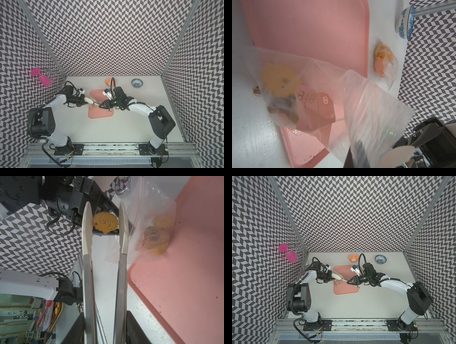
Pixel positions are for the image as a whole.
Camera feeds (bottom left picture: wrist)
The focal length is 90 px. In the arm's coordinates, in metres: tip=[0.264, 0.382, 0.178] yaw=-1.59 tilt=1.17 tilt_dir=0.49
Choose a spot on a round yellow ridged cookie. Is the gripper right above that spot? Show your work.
Round yellow ridged cookie: pixel (104, 222)
Going straight down, the gripper lands at: (103, 317)
Offset right in the picture ≈ -0.003 m
Offset up in the picture ≈ 0.134 m
Picture right, in the arm's axes = (cos(yaw), sin(yaw)) = (cos(-1.59), sin(-1.59)) = (-0.019, -1.000)
Picture up, in the arm's axes = (-sin(yaw), cos(yaw)) = (1.000, -0.019)
Move = offset right · picture right + offset up · picture up = -0.003 · (-0.019, -1.000) + 0.134 · (1.000, -0.019) = (0.134, 0.000) m
Target = tip + move = (0.264, 0.382) + (0.134, 0.000) = (0.398, 0.382) m
Length of the move = √(0.134² + 0.000²) = 0.134 m
Lined up (within 0.02 m)? 0.134 ≥ 0.02, so no
